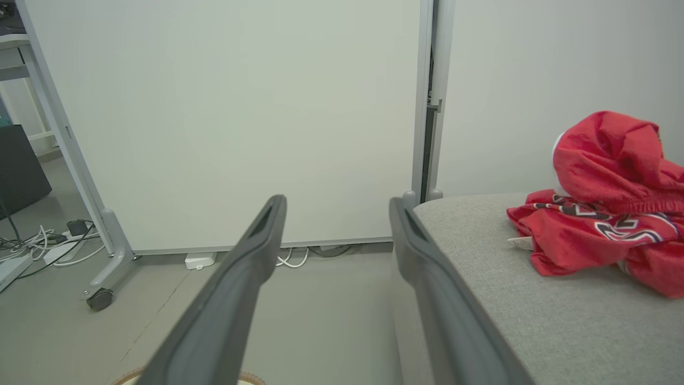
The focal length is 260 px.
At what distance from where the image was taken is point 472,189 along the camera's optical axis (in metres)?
0.795

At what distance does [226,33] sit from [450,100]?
0.583 meters

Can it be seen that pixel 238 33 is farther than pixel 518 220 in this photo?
Yes

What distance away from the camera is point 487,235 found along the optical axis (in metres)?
0.372

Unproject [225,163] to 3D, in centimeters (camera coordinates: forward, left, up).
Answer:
(75.8, 33.2, 8.0)

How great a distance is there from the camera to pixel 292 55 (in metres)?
0.638

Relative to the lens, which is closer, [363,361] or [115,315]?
[363,361]

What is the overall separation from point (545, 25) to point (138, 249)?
4.495 feet

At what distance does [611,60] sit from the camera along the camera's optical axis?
2.063 ft

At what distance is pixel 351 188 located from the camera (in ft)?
2.600

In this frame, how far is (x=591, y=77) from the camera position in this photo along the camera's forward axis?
2.127 feet

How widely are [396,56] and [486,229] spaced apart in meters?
0.472

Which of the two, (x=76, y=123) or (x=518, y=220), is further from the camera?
(x=76, y=123)

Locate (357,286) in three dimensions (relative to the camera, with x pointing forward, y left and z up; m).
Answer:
(0.790, -0.054, -0.289)

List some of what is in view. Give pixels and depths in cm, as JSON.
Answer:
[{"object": "seat", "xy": [497, 299], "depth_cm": 27.9}]

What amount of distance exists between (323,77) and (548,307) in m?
0.627

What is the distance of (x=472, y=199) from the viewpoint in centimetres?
49.4

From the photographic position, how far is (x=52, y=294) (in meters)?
0.818
